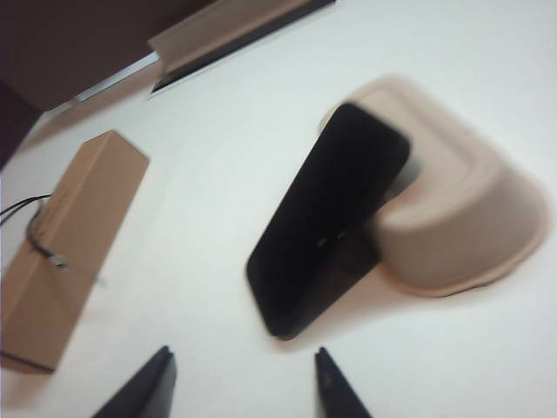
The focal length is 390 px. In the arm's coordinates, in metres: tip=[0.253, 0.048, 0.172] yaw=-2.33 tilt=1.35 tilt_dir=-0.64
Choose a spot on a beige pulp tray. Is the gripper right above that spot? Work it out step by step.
Beige pulp tray: at (463, 218)
Where the gripper would land: below the picture
Error right in the picture ≈ 0.060 m
Error up in the picture ≈ 0.115 m
Picture right, in the arm's axes = (cos(yaw), sin(yaw)) = (cos(-2.33), sin(-2.33)) = (-0.688, -0.725)
Picture up, in the arm's axes = (-sin(yaw), cos(yaw)) = (0.725, -0.688)
Move = error right × picture right + error up × picture up = 0.060 × (-0.688, -0.725) + 0.115 × (0.725, -0.688) = (0.042, -0.123) m
New position = tip + move = (0.253, 0.048) + (0.042, -0.123) = (0.295, -0.075) m
Length of the move = √(0.042² + (-0.123)²) = 0.130 m
Lined up (within 0.02 m)? 0.130 ≥ 0.02, so no
